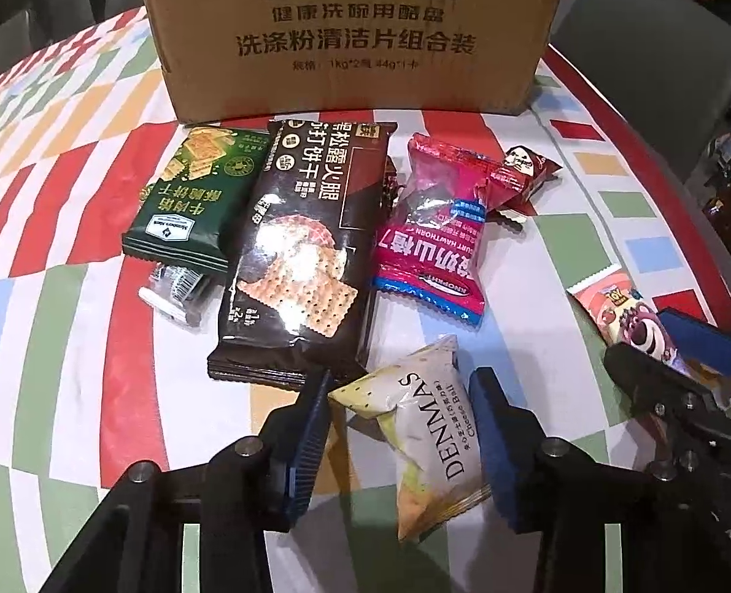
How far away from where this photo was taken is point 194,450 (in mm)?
122

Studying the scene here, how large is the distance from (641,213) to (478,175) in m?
0.13

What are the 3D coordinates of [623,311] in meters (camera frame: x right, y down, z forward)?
(0.111, 0.008, 0.136)

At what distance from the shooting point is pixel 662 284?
15.7 centimetres

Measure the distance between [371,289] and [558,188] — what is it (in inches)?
5.12

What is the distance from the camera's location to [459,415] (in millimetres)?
105

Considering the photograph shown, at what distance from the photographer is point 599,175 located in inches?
7.73

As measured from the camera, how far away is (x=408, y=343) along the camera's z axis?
0.14m

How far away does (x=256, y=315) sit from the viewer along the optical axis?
0.428ft

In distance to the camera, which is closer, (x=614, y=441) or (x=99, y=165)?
(x=614, y=441)

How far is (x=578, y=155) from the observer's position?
20.4cm

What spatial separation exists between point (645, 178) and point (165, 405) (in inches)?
12.02

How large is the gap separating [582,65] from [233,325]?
766 mm

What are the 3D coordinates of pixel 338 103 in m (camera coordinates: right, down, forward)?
(-0.019, -0.118, 0.210)

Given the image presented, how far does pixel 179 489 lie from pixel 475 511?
3.75 inches

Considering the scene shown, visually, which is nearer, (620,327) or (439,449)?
(439,449)

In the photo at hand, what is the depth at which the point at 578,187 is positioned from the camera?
18.9cm

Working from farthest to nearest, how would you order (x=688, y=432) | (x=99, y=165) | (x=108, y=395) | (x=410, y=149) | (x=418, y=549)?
(x=99, y=165), (x=410, y=149), (x=108, y=395), (x=418, y=549), (x=688, y=432)

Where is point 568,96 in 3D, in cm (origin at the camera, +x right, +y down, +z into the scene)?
(16.2, -16.3, 24.3)

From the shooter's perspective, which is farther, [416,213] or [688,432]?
[416,213]

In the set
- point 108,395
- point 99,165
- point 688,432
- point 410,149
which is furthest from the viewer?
point 99,165

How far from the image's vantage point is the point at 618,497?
0.196 feet

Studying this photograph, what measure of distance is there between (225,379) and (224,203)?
0.226ft
